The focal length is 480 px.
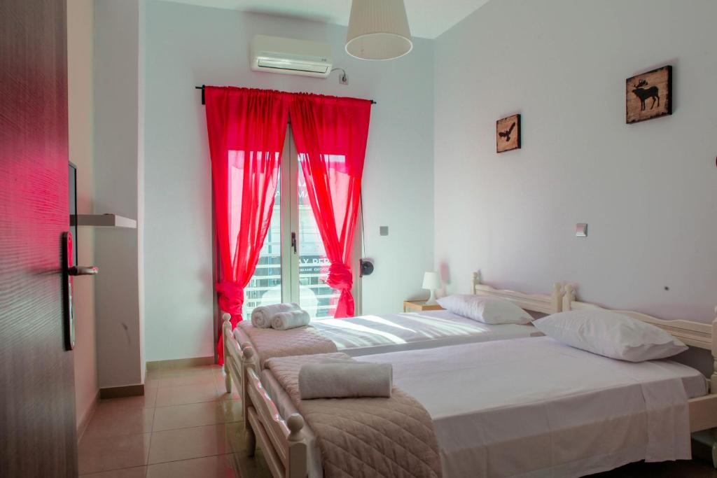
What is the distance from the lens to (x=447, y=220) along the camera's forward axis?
4.98 meters

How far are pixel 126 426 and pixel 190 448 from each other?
603 millimetres

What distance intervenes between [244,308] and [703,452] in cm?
361

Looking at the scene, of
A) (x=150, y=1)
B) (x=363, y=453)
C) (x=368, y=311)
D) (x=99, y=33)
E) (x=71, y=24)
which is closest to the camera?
(x=363, y=453)

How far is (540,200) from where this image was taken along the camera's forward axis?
3.66 metres

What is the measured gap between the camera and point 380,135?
5.00 metres

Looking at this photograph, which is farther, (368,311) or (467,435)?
(368,311)

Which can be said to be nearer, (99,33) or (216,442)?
(216,442)

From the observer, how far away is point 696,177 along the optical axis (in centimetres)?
256

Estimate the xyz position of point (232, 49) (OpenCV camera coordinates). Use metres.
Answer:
(-1.18, -1.78, 4.46)

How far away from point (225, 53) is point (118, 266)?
2.23 metres

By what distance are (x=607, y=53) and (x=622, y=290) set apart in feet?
5.00

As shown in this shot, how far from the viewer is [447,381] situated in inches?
87.2

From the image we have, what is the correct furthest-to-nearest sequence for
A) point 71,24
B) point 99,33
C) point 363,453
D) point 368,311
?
point 368,311 → point 99,33 → point 71,24 → point 363,453

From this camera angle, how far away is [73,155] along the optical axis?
283 cm

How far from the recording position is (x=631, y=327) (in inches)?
98.8

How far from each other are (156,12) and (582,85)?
3606mm

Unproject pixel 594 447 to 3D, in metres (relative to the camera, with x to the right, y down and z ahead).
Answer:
(1.00, 0.88, 2.02)

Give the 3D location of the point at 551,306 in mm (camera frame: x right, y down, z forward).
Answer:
(1399, 488, 3453)

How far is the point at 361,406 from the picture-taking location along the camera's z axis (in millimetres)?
1808

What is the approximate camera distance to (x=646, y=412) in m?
2.14

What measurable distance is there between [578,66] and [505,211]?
1.24m

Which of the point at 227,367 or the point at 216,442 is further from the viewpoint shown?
the point at 227,367
